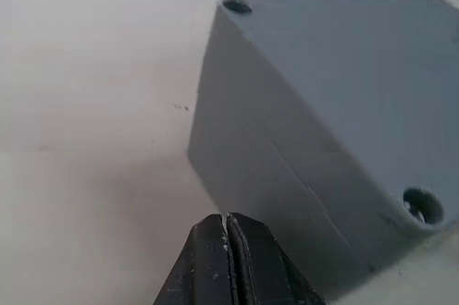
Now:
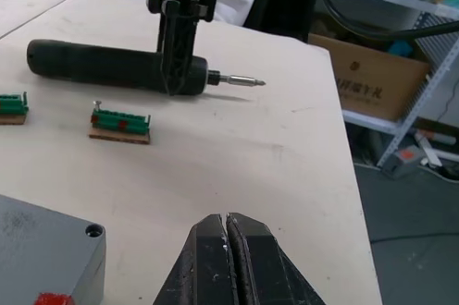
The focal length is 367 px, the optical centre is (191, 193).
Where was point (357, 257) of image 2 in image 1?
out of view
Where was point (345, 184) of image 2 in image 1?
out of view
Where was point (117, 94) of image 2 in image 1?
out of view
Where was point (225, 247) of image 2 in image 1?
on the gripper
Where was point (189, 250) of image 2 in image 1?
on the gripper
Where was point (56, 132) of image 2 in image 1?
out of view
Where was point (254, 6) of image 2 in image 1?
out of view
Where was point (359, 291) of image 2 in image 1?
out of view
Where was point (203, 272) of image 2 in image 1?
on the gripper
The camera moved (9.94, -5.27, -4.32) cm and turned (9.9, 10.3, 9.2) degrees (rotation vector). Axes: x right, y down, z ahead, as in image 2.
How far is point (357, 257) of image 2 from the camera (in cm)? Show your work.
Same point in image 1: out of view, so can't triangulate
Depth by eye ≈ 25.3 cm
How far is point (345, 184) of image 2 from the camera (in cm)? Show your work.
Same point in image 1: out of view, so can't triangulate
Depth by eye ≈ 31.3 cm
